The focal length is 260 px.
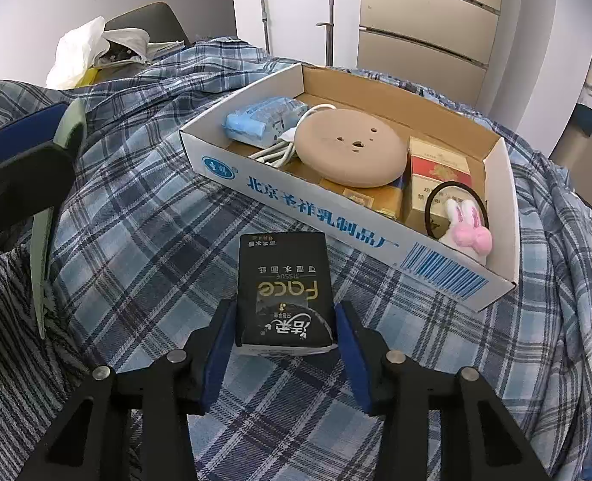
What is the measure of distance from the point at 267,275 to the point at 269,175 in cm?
5.9

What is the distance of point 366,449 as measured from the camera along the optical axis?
96 mm

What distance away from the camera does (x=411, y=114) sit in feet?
0.771

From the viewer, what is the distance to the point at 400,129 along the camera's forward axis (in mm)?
242

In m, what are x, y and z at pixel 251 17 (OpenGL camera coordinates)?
(-0.266, 1.436, -1.217)

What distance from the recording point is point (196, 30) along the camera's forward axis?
2155 millimetres

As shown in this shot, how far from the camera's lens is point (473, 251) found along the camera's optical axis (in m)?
0.127

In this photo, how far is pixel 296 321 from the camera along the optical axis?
0.114m

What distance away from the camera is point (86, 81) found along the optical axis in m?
0.260

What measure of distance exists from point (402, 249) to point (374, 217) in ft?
0.082

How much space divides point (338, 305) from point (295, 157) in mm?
126

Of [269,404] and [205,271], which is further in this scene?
[205,271]

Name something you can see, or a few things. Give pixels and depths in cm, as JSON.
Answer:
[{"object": "cardboard box", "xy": [373, 227], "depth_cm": 13.4}, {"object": "plaid cloth", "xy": [146, 231], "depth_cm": 16.7}, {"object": "black tissue pack", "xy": [285, 290], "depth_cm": 12.3}]

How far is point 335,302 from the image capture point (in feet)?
0.468

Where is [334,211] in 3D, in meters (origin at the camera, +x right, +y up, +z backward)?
(0.021, 0.016, -0.142)

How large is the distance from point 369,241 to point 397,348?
0.062m

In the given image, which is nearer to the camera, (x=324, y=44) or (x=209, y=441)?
(x=209, y=441)

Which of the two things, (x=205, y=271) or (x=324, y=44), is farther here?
(x=324, y=44)
